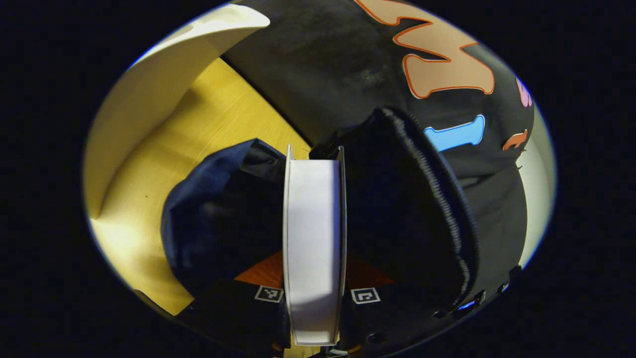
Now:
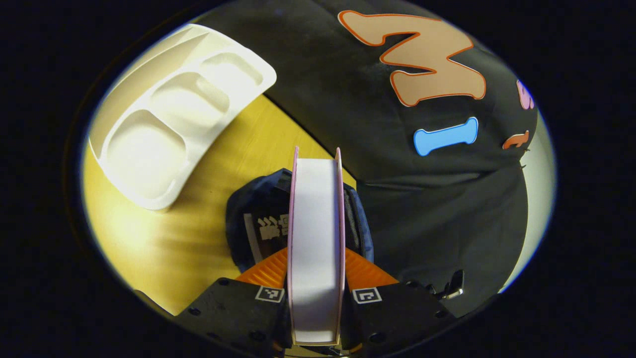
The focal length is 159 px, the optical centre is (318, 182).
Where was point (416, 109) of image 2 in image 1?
[425, 102]
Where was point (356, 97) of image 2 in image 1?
[359, 82]
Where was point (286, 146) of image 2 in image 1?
[266, 141]
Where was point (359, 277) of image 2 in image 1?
on the gripper
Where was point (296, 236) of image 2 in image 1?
moved
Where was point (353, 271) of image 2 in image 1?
on the gripper
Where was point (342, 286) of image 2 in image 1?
on the gripper
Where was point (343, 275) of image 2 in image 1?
on the gripper
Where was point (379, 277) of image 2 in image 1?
on the gripper
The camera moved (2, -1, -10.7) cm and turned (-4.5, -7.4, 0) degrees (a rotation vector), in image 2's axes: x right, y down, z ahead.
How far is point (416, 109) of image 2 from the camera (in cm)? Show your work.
Same point in image 1: (425, 102)
Lens distortion: too large to triangulate
Depth by eye ≈ 30.7 cm
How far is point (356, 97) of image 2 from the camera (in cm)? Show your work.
Same point in image 1: (359, 82)
Lens distortion: too large to triangulate
Depth by eye ≈ 32.4 cm
